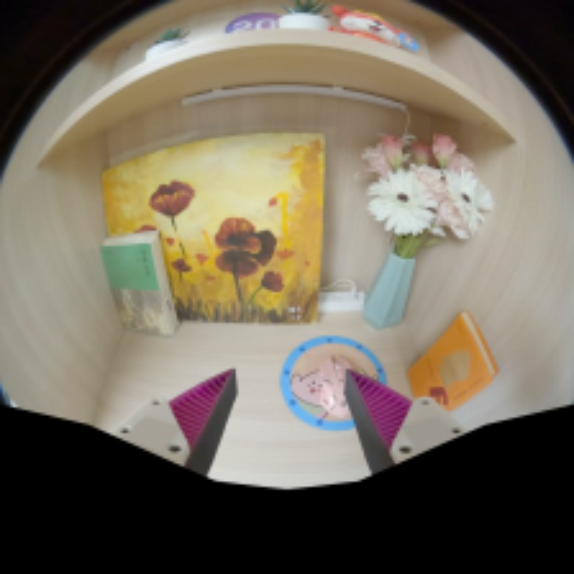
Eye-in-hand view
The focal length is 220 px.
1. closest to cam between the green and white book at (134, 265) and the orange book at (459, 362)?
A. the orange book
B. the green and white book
A.
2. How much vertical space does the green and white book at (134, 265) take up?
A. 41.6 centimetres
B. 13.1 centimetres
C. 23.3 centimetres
C.
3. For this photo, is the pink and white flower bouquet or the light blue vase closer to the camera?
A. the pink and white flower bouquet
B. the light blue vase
A.
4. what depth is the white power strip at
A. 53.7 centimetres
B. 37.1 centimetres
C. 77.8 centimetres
A.
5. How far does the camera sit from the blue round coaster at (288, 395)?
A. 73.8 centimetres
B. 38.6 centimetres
B.
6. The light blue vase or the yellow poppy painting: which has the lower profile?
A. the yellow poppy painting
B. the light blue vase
B.
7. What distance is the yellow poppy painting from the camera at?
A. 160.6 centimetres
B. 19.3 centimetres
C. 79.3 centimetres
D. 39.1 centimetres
D.
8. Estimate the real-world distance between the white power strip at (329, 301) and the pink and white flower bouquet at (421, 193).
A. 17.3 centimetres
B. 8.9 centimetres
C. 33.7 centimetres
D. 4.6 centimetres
C.
